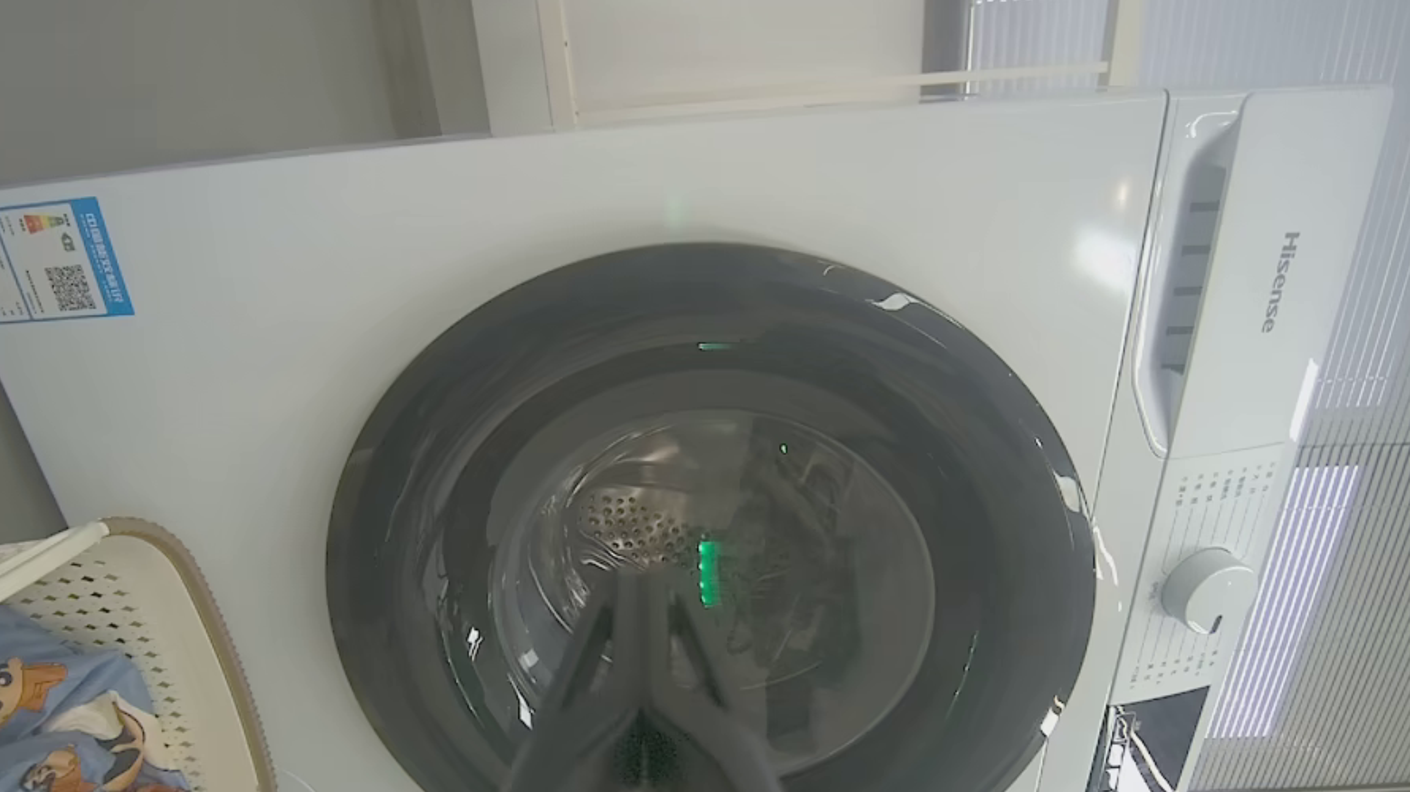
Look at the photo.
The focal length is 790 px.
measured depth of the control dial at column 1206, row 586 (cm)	46.1
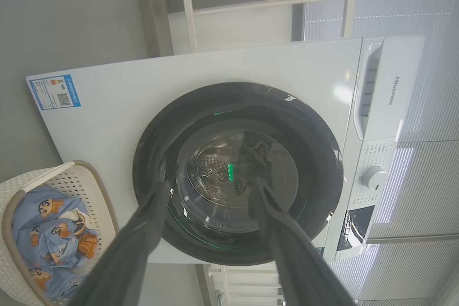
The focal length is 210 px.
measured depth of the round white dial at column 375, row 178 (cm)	44.8
